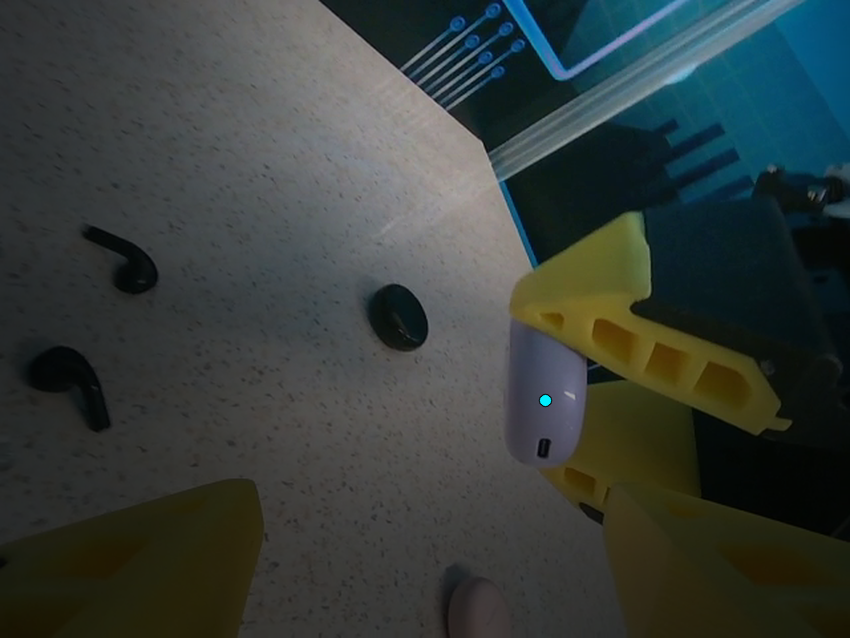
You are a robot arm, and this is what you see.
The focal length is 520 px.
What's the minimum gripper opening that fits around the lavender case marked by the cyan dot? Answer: 20 mm
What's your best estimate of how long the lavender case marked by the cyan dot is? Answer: 35 mm
